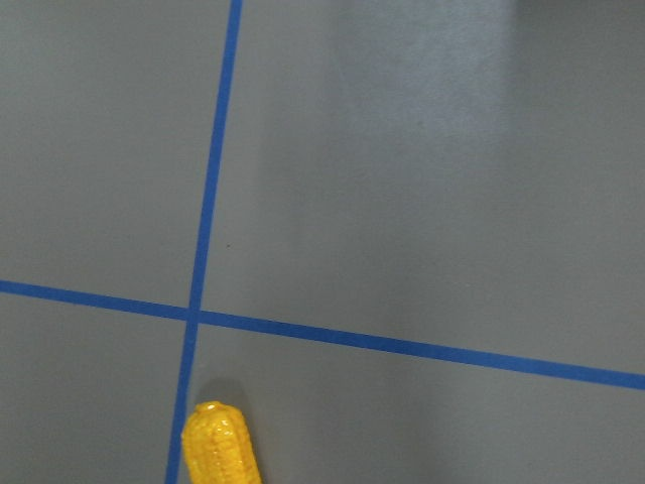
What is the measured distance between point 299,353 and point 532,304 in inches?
6.70

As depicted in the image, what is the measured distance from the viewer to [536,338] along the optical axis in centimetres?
32.3

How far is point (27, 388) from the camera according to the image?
379mm

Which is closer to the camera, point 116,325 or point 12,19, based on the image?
point 116,325

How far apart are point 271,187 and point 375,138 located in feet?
0.286

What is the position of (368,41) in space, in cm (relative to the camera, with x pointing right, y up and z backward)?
(3.5, 15.2, -35.5)

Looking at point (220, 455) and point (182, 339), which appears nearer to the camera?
point (220, 455)

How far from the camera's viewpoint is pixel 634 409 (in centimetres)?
31.1

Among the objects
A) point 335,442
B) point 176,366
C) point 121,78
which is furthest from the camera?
point 121,78

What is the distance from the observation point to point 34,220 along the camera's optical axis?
388 mm

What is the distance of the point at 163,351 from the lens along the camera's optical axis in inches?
14.32

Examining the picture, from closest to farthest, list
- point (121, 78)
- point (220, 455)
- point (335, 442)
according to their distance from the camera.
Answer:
point (220, 455) < point (335, 442) < point (121, 78)

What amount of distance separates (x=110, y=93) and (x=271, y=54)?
139 mm

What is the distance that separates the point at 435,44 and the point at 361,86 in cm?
6.3

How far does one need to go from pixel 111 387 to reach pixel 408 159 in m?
0.292

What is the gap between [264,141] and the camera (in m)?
0.363

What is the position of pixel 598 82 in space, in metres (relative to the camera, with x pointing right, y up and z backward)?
(0.195, 0.112, -0.328)

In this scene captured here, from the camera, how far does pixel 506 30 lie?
0.340m

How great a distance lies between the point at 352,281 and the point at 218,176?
0.438ft

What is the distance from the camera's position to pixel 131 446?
36.2cm

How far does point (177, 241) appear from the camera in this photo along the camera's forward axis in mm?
368

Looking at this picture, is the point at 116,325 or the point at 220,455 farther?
the point at 116,325

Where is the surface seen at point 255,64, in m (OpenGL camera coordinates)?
(-0.053, 0.140, -0.368)
